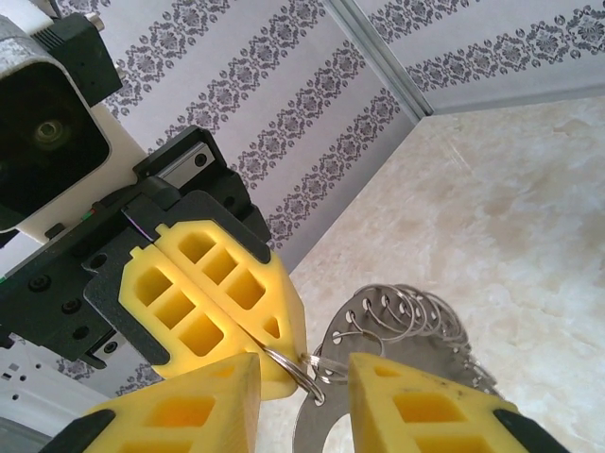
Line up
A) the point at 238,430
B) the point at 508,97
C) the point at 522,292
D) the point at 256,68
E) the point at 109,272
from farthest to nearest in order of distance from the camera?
the point at 256,68 → the point at 508,97 → the point at 522,292 → the point at 109,272 → the point at 238,430

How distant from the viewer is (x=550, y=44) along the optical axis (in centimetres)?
53.2

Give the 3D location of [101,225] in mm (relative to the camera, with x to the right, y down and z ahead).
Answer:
(-70, -2, 128)

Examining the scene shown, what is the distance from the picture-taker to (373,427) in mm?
64

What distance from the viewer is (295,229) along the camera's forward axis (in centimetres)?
83.6

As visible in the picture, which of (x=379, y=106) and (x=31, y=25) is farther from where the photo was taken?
(x=379, y=106)

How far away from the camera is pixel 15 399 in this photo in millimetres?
381

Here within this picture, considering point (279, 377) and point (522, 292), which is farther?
point (522, 292)

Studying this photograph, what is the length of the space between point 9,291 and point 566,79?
2.318ft

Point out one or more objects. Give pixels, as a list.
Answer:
- keys (416, 316)

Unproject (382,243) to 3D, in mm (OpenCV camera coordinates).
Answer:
(135, 21, 631)

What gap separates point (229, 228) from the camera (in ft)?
0.412

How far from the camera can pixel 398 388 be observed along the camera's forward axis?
0.071m

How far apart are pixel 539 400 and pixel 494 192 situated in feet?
0.950

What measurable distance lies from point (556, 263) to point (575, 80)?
338 mm

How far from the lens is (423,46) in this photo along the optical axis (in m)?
0.717

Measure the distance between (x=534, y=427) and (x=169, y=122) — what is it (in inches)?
29.35

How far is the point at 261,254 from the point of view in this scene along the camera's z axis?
12.2 cm
